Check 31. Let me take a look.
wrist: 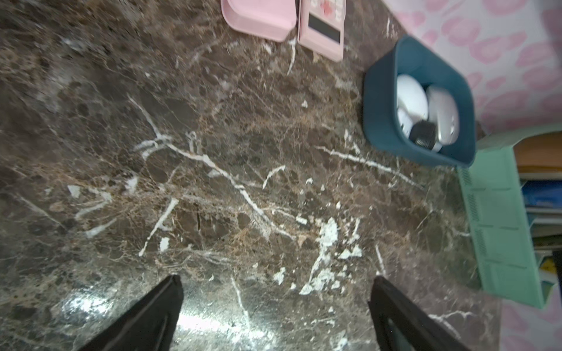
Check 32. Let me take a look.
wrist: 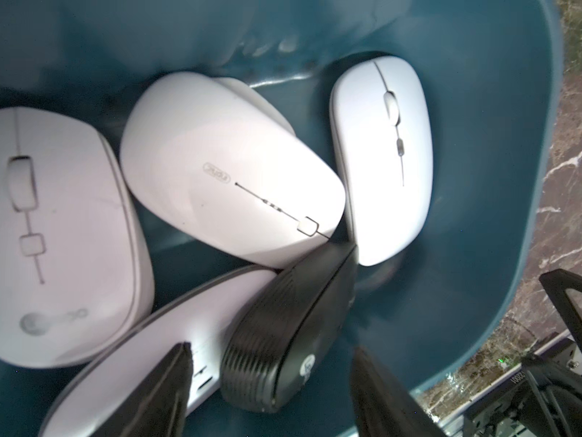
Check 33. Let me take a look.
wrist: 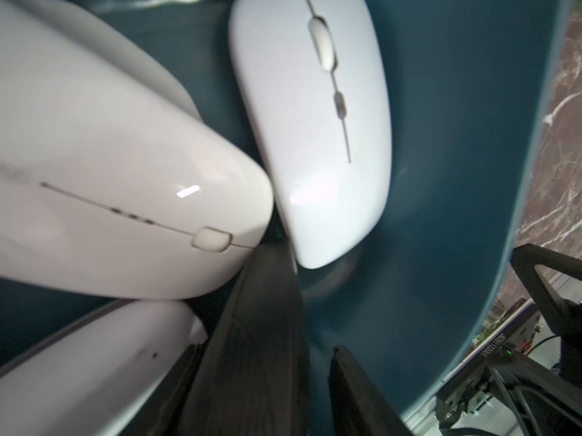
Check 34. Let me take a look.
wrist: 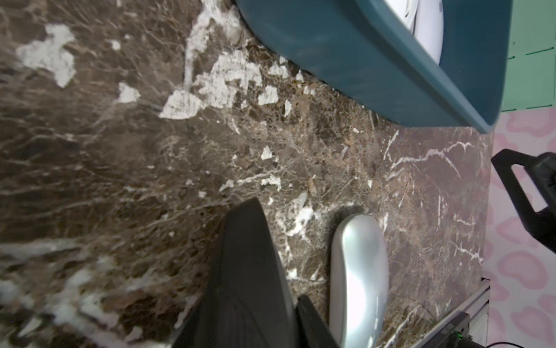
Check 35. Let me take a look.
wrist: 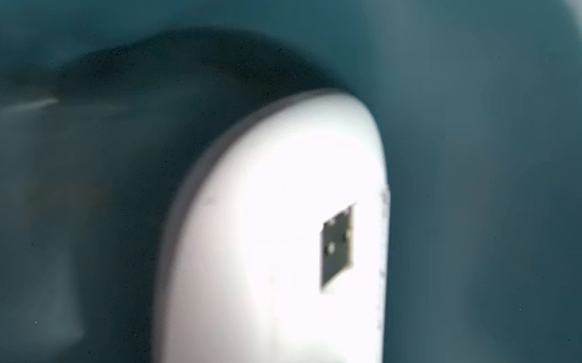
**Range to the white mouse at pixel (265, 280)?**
7.6 cm.

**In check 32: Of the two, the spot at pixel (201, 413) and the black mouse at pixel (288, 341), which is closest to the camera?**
The black mouse at pixel (288, 341).

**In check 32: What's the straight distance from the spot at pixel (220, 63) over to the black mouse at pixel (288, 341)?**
10.7 cm.

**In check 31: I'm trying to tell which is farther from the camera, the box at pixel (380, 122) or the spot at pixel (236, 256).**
The box at pixel (380, 122).

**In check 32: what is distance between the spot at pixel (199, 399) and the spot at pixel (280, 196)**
9.5 cm.

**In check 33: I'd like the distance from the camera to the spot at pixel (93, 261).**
6.0 cm.

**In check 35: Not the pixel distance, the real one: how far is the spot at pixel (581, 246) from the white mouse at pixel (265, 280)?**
6.0 cm.

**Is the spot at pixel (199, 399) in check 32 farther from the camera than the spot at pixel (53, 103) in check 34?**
Yes.

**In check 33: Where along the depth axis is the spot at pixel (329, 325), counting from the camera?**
13.3 cm.

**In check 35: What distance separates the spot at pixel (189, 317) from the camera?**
7.4 cm.

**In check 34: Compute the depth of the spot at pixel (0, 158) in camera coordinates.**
6.6 cm.

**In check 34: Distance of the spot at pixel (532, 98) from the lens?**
38.9 cm.

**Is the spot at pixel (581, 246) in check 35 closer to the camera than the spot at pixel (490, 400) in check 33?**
Yes.

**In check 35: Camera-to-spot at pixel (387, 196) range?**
9.9 cm.

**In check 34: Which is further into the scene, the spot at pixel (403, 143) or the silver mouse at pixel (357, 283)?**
The spot at pixel (403, 143).

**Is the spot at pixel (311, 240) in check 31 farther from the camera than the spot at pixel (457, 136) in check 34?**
No.

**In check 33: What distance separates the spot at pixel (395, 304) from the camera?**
12.8 cm.

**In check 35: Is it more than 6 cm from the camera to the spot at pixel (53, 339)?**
Yes.

